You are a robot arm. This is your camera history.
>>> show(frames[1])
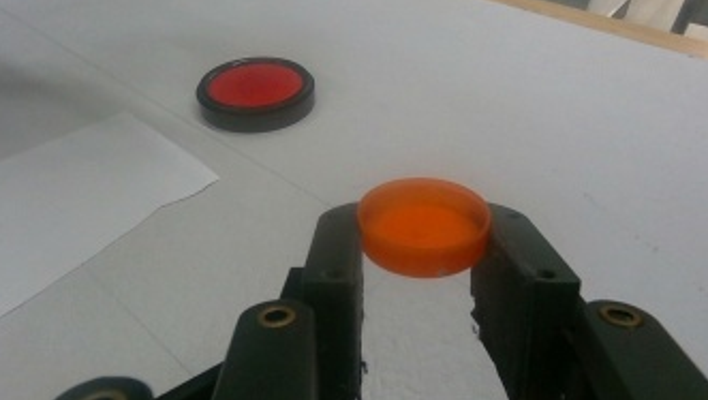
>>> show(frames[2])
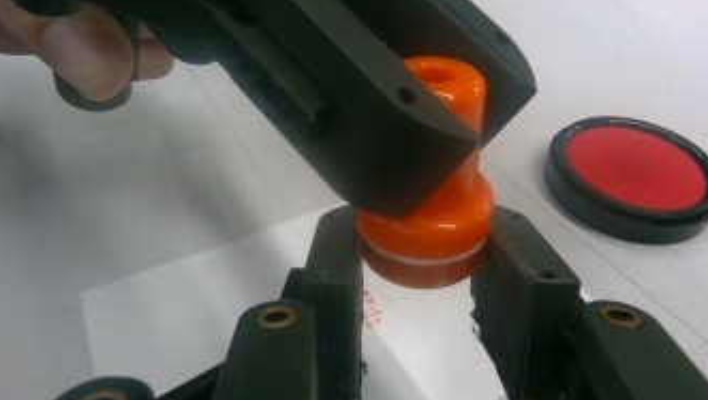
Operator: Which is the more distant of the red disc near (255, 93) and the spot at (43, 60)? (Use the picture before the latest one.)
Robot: the spot at (43, 60)
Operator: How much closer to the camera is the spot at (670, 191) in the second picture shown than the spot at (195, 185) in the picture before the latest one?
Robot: 0.056m
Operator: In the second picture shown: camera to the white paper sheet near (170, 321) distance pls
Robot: 0.154m
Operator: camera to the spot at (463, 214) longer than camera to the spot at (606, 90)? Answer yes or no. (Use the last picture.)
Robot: no
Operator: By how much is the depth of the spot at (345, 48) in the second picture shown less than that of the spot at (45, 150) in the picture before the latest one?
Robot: 0.189m
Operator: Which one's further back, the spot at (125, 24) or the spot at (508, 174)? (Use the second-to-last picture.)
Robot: the spot at (125, 24)
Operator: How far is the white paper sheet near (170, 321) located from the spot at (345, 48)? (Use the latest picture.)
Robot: 0.123m
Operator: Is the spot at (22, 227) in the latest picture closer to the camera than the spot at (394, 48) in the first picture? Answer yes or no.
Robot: yes
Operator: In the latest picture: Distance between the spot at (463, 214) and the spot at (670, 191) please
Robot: 0.147m
